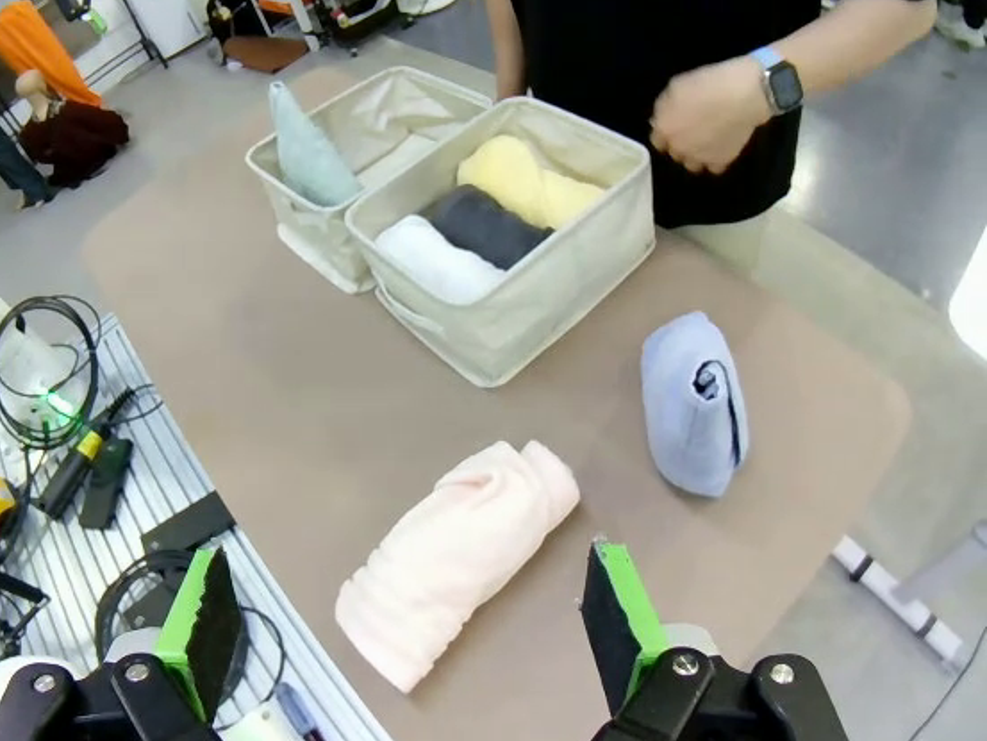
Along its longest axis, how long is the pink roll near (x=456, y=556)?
23.6 cm
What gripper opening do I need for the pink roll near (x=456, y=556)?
10.2 cm
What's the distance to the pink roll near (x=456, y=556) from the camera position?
50.3 cm
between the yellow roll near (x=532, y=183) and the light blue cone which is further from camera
the yellow roll
